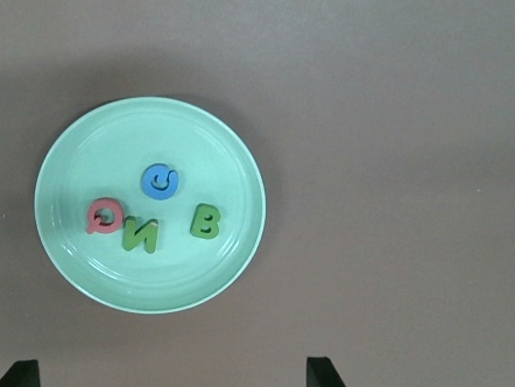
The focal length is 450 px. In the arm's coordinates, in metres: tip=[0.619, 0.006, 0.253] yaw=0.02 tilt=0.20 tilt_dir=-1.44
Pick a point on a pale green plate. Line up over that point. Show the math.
Pale green plate: pixel (103, 153)
Spot straight below the gripper: (181, 182)
Error right in the picture ≈ -0.066 m
Error up in the picture ≈ 0.028 m
Picture right, in the arm's axes = (cos(yaw), sin(yaw)) = (cos(0.02), sin(0.02)) = (1.000, 0.020)
Picture up, in the arm's axes = (-sin(yaw), cos(yaw)) = (-0.020, 1.000)
Move = error right × picture right + error up × picture up = -0.066 × (1.000, 0.020) + 0.028 × (-0.020, 1.000) = (-0.067, 0.027) m
New position = tip + move = (0.619, 0.006) + (-0.067, 0.027) = (0.552, 0.033) m
Distance to move = √((-0.067)² + 0.027²) = 0.072 m
Lined up before moving (within 0.02 m)? 0.072 ≥ 0.02, so no
